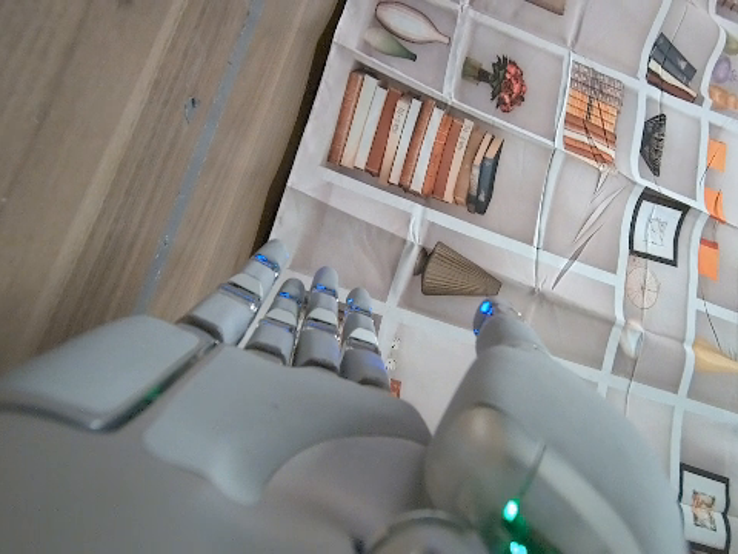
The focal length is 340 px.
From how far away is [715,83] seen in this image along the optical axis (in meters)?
0.62

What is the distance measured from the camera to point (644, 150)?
579 mm

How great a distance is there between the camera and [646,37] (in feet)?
2.03

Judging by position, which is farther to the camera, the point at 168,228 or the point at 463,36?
the point at 463,36

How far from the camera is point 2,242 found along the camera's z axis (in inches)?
5.24

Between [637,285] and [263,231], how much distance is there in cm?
58.5

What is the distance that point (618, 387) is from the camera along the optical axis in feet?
1.68

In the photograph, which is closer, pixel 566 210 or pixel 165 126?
pixel 165 126

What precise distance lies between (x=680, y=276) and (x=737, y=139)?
0.969 feet

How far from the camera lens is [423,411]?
0.47 meters

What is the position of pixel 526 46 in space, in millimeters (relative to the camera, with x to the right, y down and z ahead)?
(269, -361, 576)

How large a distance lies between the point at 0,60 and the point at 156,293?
159 mm

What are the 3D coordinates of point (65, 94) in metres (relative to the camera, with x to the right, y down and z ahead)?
(-0.119, -0.066, 0.141)

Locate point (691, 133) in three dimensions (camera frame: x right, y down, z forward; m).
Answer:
(0.587, -0.242, 0.600)

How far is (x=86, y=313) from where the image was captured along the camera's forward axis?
0.19 meters

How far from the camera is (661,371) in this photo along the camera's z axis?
0.52 meters

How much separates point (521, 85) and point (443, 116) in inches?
6.36

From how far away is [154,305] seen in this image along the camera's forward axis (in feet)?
0.84

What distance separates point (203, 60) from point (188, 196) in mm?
85

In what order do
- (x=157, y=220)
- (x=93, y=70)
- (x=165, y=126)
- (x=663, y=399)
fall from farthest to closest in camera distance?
(x=663, y=399) → (x=157, y=220) → (x=165, y=126) → (x=93, y=70)

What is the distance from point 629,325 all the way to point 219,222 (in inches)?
23.52

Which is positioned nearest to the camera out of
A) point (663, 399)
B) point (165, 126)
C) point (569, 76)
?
point (165, 126)
